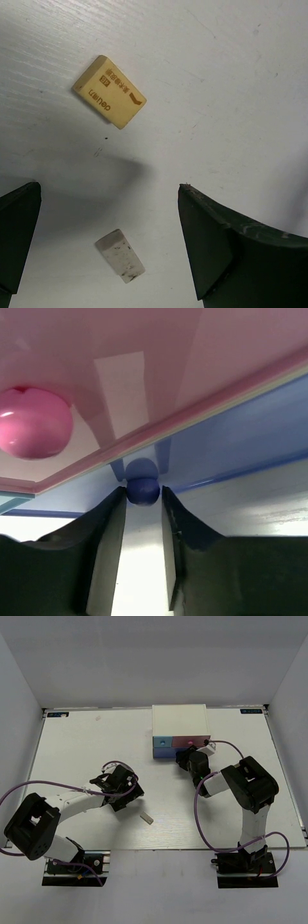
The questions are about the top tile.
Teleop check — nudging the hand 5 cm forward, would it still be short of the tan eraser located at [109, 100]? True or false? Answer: False.
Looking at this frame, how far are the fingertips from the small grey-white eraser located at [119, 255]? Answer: 7 cm.
